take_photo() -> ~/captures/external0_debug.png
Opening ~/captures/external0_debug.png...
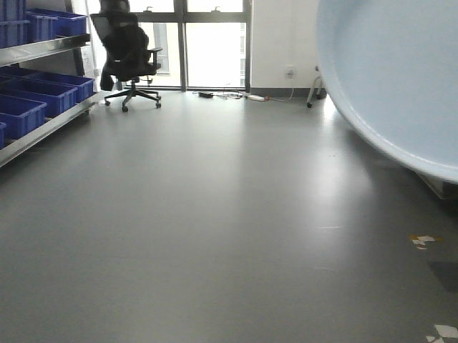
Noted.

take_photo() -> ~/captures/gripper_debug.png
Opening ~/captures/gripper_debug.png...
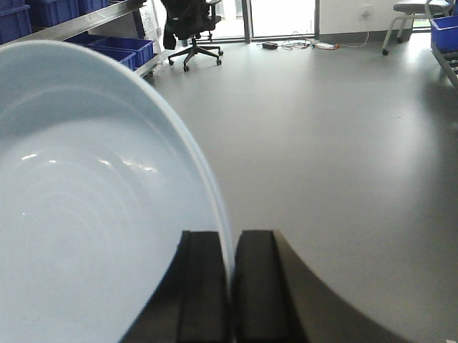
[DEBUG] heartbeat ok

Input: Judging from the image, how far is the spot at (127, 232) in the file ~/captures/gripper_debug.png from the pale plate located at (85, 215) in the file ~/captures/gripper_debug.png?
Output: ~22 millimeters
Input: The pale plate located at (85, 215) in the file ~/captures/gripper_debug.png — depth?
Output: Estimated at 165 millimeters.
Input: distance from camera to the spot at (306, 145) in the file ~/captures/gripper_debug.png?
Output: Looks like 2110 millimeters.
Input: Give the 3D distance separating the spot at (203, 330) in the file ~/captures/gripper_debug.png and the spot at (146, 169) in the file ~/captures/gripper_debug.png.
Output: Approximately 96 millimeters.
